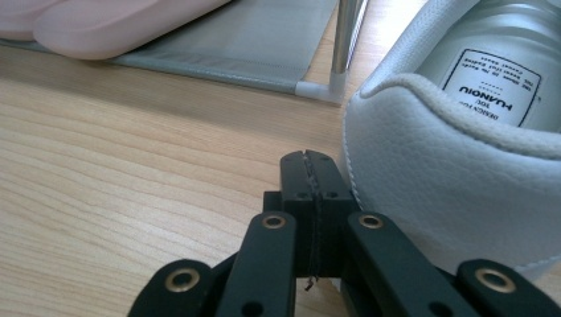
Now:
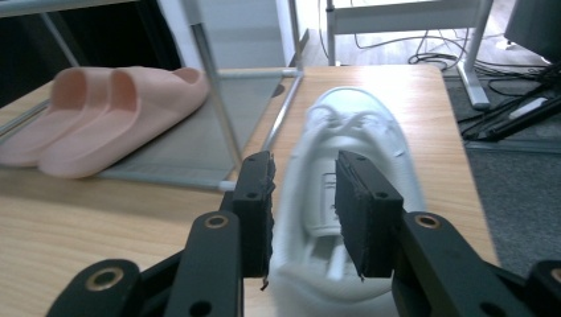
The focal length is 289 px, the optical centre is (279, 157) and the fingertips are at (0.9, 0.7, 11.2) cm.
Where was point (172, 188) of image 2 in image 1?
[225, 86]
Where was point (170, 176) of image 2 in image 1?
[220, 69]
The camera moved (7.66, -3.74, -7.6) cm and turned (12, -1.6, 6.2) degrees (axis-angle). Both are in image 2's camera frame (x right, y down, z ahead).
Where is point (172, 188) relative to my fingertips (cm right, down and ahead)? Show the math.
In image 1: (225, 86)
Lens distortion: small
Without the rotation = (225, 86) rotated by (-12, 1.6, -6.2) degrees = (231, 154)
Disparity in x = 231 - 172 = 59 px
Pixels from centre = 231 - 279 = -48 px
Depth = (focal length × move right - pixels from centre × move ahead) / disparity = (289 × 7.66 - (-48) × (-7.6)) / 59 = (2213.74 - 364.8) / 59 = 1848.94 / 59 = 31.3 cm
Right of the camera = (x - centre x) × depth / focal length = (172 - 279) × 31.3 / 289 = -11.6 cm
Down from the camera = (y - centre y) × depth / focal length = (188 - 157) × 31.3 / 289 = 3.4 cm
Offset = (right, down, depth) - fingertips = (-11.6, 3.4, 31.3) - (0.9, 0.7, 11.2) = (-12.5, 2.7, 20.1) cm
Between the fingers? no
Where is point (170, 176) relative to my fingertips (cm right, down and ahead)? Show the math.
In image 1: (220, 69)
Lens distortion: small
Without the rotation = (220, 69) rotated by (-12, 1.6, -6.2) degrees = (225, 138)
Disparity in x = 225 - 170 = 55 px
Pixels from centre = 225 - 279 = -54 px
Depth = (focal length × move right - pixels from centre × move ahead) / disparity = (289 × 7.66 - (-54) × (-7.6)) / 55 = (2213.74 - 410.4) / 55 = 1803.34 / 55 = 32.8 cm
Right of the camera ≈ -12.5 cm
Down from the camera ≈ 2.1 cm
Offset = (right, down, depth) - fingertips = (-12.5, 2.1, 32.8) - (0.9, 0.7, 11.2) = (-13.4, 1.4, 21.6) cm
Between the fingers? no
